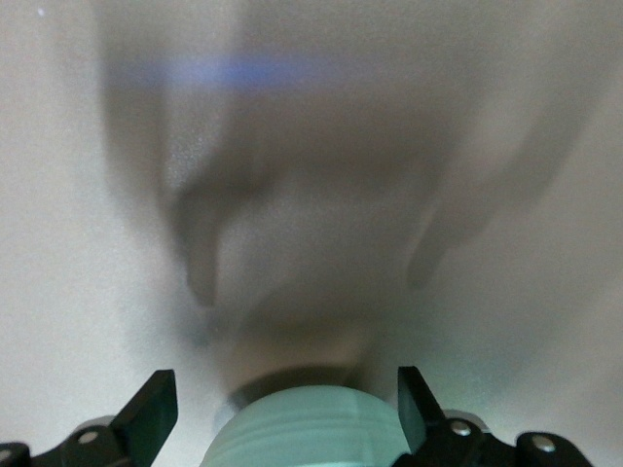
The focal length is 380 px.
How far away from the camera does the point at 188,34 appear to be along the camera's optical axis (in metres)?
0.104

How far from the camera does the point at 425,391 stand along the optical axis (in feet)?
0.412

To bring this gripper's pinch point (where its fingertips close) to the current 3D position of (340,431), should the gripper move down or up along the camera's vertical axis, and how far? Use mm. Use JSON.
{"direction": "down", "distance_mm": 24}

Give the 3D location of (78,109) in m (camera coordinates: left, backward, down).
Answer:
(0.072, -0.113, -0.038)

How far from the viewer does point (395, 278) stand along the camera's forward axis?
16.5cm

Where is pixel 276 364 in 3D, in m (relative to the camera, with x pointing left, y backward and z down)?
(0.019, -0.194, 0.067)

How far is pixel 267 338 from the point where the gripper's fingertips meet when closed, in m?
0.024

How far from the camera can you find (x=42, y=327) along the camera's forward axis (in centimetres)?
16.8

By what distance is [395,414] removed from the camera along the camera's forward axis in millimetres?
182

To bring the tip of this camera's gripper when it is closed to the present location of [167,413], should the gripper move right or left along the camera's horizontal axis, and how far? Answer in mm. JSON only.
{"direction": "left", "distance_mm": 44}

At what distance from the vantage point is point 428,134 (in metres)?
0.126

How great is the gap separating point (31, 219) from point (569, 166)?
0.648 ft

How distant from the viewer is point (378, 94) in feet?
0.386

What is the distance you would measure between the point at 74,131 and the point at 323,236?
91mm

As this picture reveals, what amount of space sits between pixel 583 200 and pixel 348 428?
0.134m

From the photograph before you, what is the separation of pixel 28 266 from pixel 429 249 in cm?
16.1

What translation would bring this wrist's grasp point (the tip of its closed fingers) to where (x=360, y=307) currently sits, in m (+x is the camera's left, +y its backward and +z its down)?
(-0.032, -0.010, -0.026)

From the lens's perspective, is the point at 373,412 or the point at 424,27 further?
the point at 373,412

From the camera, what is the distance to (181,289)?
16.0 cm

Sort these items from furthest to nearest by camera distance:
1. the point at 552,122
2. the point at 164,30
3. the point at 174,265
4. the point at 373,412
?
the point at 373,412
the point at 174,265
the point at 552,122
the point at 164,30

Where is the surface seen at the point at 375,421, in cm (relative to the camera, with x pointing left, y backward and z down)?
(-2.8, -16.8, 8.4)

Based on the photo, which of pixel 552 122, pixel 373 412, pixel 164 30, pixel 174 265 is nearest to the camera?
pixel 164 30

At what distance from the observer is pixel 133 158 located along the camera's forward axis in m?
0.124

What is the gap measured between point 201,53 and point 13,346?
16.4 centimetres

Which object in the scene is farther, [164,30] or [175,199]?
[175,199]

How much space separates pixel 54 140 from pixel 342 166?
0.093m

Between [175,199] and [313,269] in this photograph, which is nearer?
[175,199]
